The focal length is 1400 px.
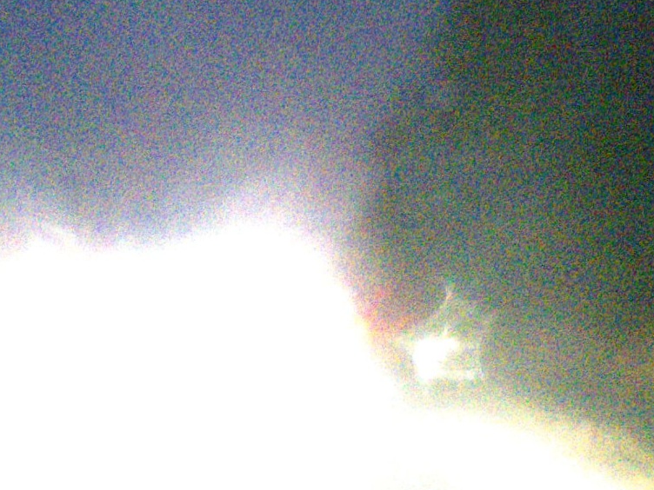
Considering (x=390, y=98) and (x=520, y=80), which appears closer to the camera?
(x=520, y=80)

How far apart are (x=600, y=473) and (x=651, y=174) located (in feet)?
86.5

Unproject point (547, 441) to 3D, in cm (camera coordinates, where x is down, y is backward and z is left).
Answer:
(174, -1294, -204)

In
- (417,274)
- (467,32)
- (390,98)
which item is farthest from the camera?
(417,274)

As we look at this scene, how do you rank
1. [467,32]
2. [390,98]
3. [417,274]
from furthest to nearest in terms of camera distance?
[417,274], [390,98], [467,32]

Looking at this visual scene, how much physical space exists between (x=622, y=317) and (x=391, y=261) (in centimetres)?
3828

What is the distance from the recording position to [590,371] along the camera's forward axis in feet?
105

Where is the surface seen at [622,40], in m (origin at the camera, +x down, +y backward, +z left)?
(-5.17, -37.62, -7.84)

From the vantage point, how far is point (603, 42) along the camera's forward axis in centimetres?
3746

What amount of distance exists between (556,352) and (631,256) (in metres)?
3.19

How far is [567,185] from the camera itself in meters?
37.0

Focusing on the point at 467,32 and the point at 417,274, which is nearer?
the point at 467,32

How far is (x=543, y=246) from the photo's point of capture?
177 feet

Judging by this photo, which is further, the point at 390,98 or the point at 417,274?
the point at 417,274

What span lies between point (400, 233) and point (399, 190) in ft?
32.6

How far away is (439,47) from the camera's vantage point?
36354 millimetres

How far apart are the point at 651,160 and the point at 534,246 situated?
57.2ft

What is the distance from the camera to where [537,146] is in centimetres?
3701

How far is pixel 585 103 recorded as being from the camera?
123ft

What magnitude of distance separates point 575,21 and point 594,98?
2025 mm

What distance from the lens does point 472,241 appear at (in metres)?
55.4

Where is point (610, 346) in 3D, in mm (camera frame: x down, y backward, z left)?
(2109, -30557, -6193)

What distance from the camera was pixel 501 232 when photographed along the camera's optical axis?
179ft
